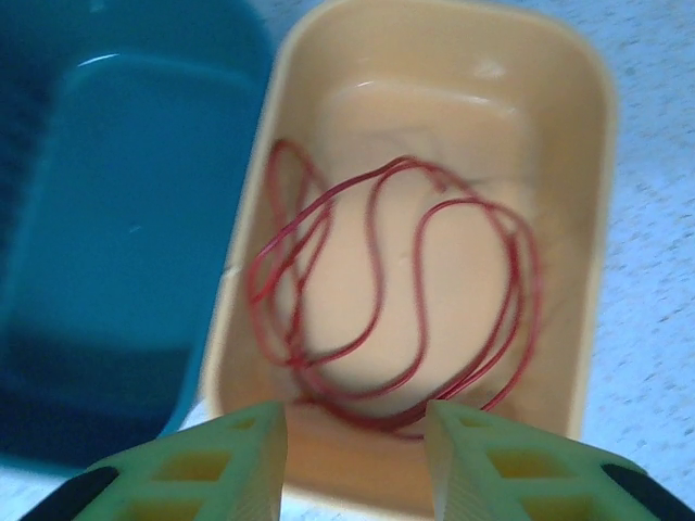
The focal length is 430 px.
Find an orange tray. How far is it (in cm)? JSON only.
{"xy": [467, 119], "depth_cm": 26.1}
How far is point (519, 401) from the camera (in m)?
0.225
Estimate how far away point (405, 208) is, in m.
0.256
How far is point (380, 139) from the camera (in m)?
0.262
